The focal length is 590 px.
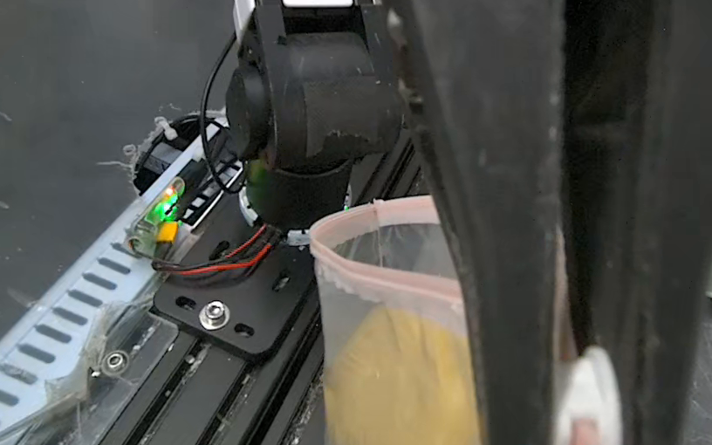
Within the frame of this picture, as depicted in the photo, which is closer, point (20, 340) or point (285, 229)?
point (20, 340)

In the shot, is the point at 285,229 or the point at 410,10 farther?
the point at 285,229

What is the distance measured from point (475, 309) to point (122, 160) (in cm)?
38.8

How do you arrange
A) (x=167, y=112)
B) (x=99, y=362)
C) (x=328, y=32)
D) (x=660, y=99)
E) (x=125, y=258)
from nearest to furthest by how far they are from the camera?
(x=660, y=99) < (x=328, y=32) < (x=99, y=362) < (x=125, y=258) < (x=167, y=112)

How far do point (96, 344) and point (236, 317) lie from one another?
2.59 inches

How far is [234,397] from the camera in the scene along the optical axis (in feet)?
1.129

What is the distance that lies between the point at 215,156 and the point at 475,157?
0.368 m

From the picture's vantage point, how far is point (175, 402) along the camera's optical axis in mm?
338

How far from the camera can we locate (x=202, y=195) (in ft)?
1.304

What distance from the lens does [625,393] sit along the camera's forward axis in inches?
2.48

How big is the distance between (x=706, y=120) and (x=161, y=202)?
0.357 metres

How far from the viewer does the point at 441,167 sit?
0.062 m

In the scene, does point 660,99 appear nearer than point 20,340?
Yes

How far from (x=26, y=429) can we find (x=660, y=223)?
0.329 m

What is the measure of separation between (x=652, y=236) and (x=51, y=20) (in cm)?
50.4

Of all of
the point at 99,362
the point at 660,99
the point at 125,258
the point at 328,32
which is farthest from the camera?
the point at 125,258

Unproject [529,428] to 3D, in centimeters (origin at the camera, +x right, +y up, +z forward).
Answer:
(1.9, -2.1, 6.3)

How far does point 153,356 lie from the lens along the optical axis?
34.7 centimetres

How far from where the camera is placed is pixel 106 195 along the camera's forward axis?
399 mm

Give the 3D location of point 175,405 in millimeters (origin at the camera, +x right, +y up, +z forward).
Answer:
(-86, -85, 337)

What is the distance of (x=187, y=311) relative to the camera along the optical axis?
14.04 inches

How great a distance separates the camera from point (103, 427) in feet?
1.068

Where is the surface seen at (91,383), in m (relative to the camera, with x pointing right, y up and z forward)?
(-0.125, -0.072, 0.335)
